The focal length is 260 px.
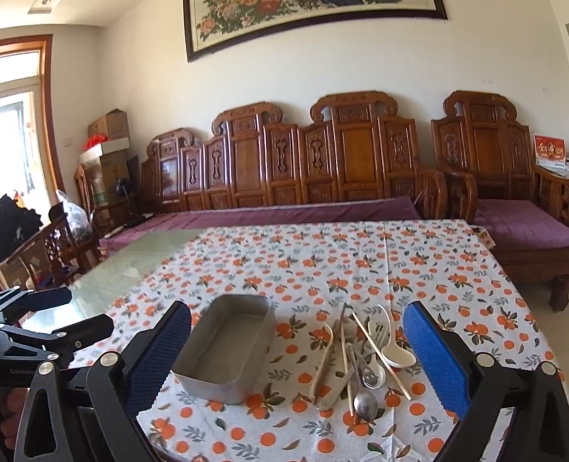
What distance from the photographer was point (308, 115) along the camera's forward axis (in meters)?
1.511

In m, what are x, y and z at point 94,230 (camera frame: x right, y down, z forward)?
(-1.448, -0.007, 1.604)

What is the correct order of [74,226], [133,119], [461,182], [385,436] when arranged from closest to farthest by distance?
[385,436] → [461,182] → [74,226] → [133,119]

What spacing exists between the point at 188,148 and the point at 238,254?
1359 millimetres

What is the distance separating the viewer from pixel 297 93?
4.836ft

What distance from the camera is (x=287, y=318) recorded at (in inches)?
19.02

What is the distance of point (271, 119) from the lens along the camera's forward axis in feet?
5.081

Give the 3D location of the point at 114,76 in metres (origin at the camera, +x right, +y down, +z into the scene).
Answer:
(-1.689, -1.513, 1.824)

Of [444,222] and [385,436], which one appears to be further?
[444,222]

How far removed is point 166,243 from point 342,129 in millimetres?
1123

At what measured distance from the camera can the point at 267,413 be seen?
29.4cm

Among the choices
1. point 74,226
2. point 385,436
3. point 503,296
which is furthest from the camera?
point 74,226

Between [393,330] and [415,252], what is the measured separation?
29.5 centimetres

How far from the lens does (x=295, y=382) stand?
341 millimetres

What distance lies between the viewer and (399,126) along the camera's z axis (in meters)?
1.299

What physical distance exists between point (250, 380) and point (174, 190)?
6.087ft

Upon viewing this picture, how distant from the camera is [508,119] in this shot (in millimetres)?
1020

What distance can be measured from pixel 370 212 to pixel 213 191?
3.564 feet

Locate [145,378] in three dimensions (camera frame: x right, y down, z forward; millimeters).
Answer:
(-50, 52, 72)

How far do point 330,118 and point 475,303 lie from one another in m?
1.328

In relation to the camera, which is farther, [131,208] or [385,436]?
[131,208]

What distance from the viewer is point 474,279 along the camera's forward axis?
0.461 m
